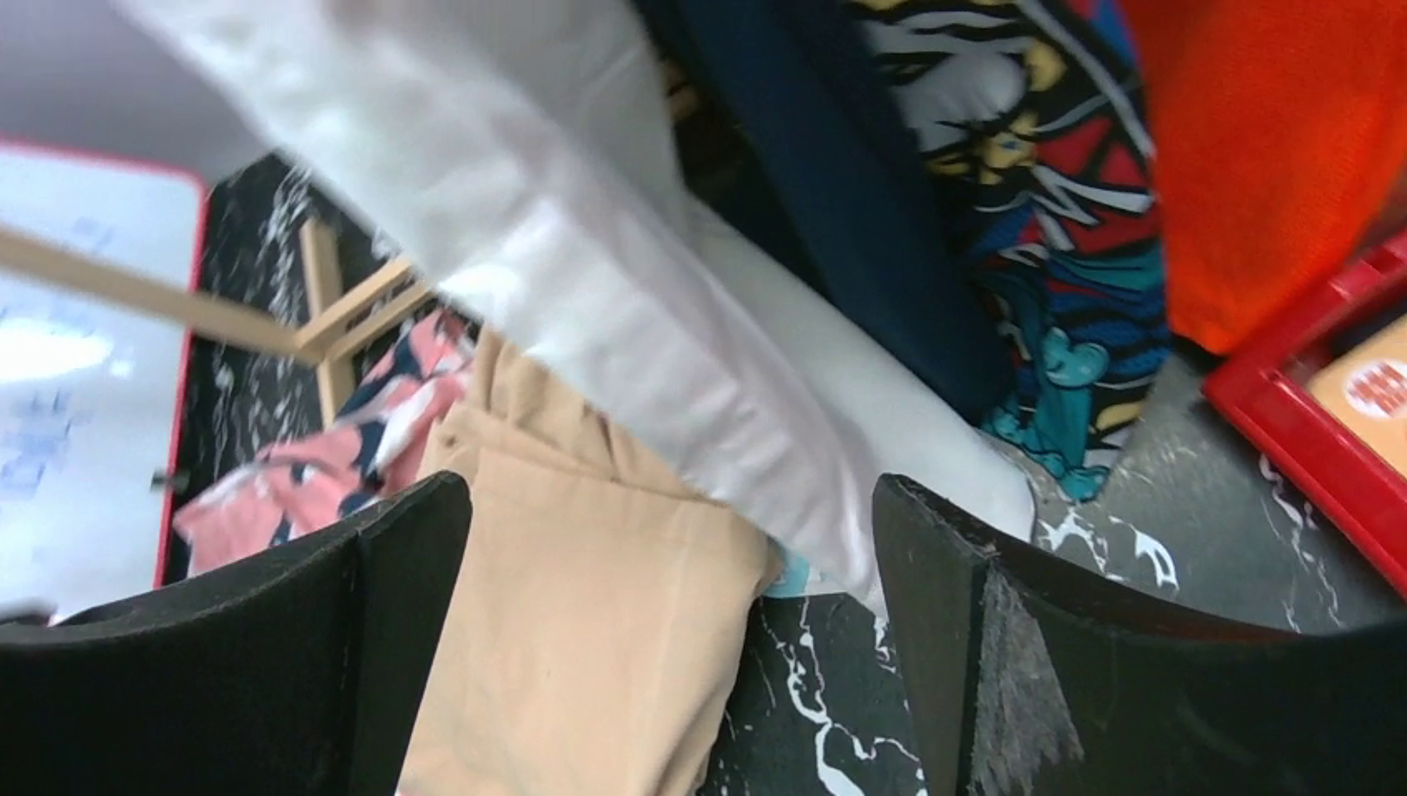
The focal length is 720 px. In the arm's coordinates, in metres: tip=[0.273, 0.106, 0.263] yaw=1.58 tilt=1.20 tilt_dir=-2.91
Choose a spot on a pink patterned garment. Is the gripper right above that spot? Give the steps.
Pink patterned garment: at (319, 476)
Going straight down, the gripper lands at: (821, 528)
Gap right in the picture ≈ -0.393 m
Gap up in the picture ≈ 0.064 m
Picture right, in the arm's axes = (cos(yaw), sin(yaw)) = (cos(1.58), sin(1.58)) = (-0.009, 1.000)
Picture up, in the arm's axes = (-sin(yaw), cos(yaw)) = (-1.000, -0.009)
Move = gap right × picture right + gap up × picture up = -0.393 × (-0.009, 1.000) + 0.064 × (-1.000, -0.009) = (-0.060, -0.394) m
Goal = tip + move = (0.273, 0.106) + (-0.060, -0.394) = (0.213, -0.288) m
Distance to move = √((-0.060)² + (-0.394)²) = 0.399 m
Lined up (within 0.02 m)? 0.399 ≥ 0.02, so no
